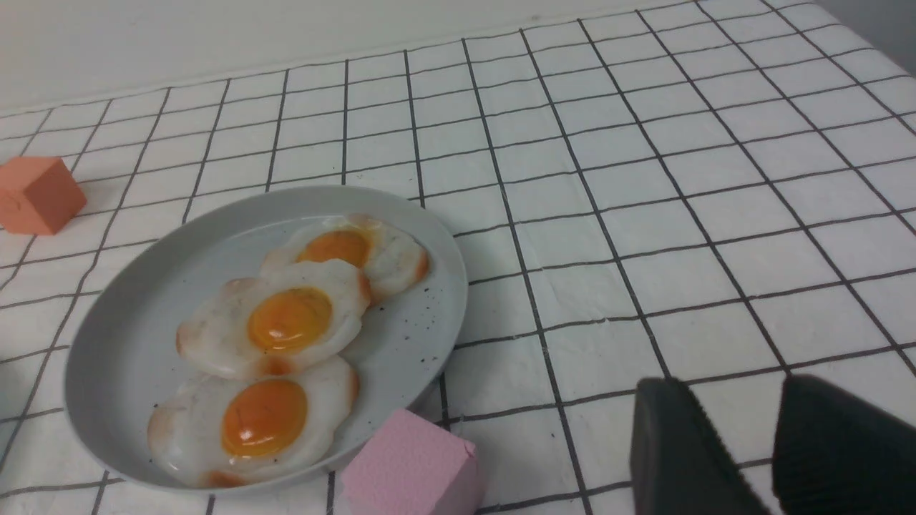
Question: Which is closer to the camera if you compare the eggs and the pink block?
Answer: pink block

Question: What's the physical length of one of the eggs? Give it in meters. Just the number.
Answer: 0.088

